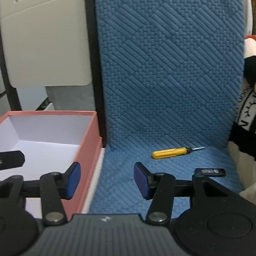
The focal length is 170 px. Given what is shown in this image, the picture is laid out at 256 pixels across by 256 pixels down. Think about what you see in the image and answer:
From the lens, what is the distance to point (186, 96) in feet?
1.37

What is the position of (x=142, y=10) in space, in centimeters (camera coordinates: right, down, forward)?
(3.9, -25.3, 32.2)

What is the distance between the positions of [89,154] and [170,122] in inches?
8.86

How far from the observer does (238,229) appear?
46 mm

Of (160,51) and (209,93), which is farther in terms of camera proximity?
(209,93)

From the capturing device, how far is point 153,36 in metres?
0.35

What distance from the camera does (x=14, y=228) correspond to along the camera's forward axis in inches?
1.67

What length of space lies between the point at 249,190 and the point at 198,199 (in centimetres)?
33.6

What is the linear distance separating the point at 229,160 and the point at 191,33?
0.34 meters

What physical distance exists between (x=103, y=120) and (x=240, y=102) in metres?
0.40

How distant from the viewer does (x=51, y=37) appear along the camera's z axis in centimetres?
37.6

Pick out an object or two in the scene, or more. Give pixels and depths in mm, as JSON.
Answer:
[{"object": "box", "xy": [90, 131], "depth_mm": 404}, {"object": "seat", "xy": [171, 76], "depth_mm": 395}]

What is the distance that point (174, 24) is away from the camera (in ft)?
1.09

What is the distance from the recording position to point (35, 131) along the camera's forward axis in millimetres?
507

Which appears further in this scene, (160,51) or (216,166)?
(216,166)

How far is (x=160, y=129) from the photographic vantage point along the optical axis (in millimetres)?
475

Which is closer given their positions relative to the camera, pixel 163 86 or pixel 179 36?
pixel 179 36

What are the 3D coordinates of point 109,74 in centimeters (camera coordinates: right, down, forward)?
(-4.2, -12.4, 39.7)
